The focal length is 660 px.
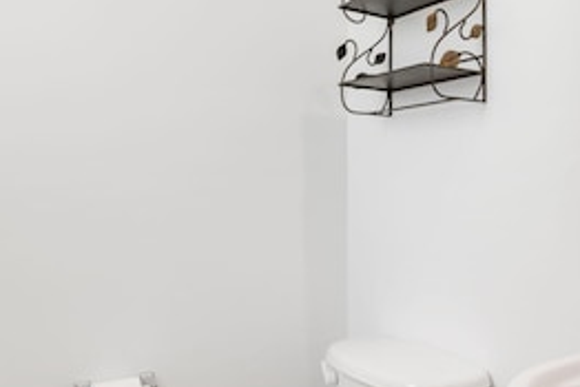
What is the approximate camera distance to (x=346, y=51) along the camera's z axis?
6.00ft

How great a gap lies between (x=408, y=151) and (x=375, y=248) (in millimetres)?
311

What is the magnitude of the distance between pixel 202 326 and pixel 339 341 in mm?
354

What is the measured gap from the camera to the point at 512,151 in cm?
133

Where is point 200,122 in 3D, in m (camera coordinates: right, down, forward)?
(-0.21, -0.18, 1.80)

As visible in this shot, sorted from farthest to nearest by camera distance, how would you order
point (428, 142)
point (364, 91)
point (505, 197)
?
point (364, 91), point (428, 142), point (505, 197)

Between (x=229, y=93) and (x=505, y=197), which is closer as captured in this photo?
(x=505, y=197)

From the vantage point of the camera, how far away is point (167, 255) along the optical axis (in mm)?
1768

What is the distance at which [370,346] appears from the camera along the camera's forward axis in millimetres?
1638

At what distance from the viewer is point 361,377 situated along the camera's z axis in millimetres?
1469

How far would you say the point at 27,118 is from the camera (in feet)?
5.45

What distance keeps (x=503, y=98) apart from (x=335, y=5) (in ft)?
2.46

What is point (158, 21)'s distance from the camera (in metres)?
1.76

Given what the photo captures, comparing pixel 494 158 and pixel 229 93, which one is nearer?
pixel 494 158

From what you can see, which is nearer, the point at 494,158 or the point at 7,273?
the point at 494,158

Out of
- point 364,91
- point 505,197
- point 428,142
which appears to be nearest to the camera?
point 505,197

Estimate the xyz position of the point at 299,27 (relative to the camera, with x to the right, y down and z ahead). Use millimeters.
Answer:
(39, -469, 1896)

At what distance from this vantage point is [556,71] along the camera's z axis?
48.0 inches

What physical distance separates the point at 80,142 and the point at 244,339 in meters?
0.64

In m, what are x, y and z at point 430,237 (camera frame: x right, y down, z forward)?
(0.35, 0.11, 1.60)

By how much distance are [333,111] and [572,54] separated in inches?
33.6

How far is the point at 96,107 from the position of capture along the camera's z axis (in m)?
1.71

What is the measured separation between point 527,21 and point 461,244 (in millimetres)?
528
